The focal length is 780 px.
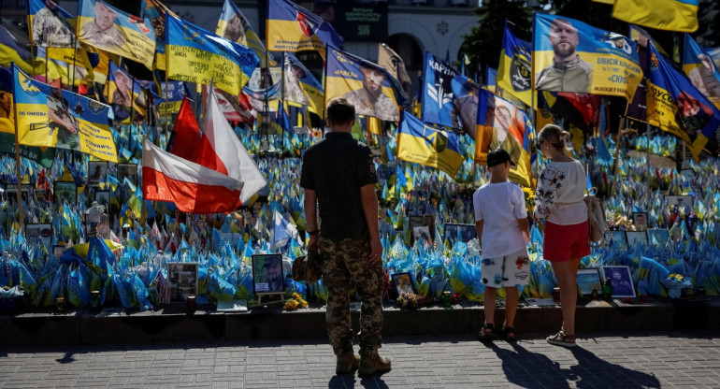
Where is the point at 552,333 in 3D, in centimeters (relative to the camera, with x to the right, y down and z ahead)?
(157, 113, 635)

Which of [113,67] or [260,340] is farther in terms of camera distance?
[113,67]

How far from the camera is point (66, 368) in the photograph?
5.20 metres

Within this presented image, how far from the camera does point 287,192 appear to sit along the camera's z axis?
10.9 metres

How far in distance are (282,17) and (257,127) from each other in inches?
349

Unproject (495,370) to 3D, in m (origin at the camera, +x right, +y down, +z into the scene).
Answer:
(0.91, 1.19, 5.23)

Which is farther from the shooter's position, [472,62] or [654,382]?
[472,62]

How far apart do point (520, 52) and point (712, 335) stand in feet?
27.1

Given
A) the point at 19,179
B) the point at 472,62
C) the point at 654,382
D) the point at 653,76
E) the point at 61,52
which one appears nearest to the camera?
the point at 654,382

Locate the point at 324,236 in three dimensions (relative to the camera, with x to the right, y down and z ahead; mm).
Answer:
(-236, 273, 5094)

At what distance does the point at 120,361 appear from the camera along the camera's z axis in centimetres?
538

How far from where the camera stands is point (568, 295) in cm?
582

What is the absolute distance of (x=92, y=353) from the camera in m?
5.57

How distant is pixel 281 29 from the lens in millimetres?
13766

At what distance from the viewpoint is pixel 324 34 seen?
46.0 feet

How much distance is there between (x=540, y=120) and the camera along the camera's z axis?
15094mm

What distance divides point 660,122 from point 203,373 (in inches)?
314

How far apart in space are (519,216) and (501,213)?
0.45 feet

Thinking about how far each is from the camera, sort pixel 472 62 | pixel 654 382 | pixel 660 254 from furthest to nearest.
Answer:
pixel 472 62 → pixel 660 254 → pixel 654 382

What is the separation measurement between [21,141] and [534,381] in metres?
6.57

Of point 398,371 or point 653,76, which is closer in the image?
point 398,371

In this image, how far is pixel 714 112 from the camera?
1038 cm

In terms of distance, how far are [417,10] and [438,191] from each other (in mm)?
42849
